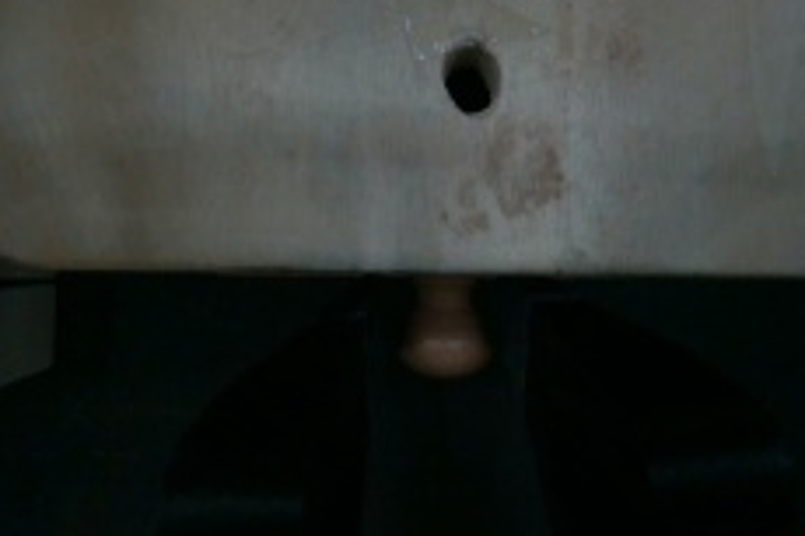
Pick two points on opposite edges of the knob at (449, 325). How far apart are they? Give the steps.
Actual size ≈ 1.7 cm
Edges: (411, 325), (481, 325)
Size in pixels = 481 - 411 = 70 px
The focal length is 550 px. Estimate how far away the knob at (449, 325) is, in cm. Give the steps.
Distance from the camera = focal length * actual size / size in pixels = 550 * 1.7 / 70 = 13.4 cm
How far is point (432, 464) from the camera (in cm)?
18.8
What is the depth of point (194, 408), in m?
0.185
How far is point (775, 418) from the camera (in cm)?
19.6
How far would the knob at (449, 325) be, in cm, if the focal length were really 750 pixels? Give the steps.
Distance from the camera = focal length * actual size / size in pixels = 750 * 1.7 / 70 = 18.2 cm
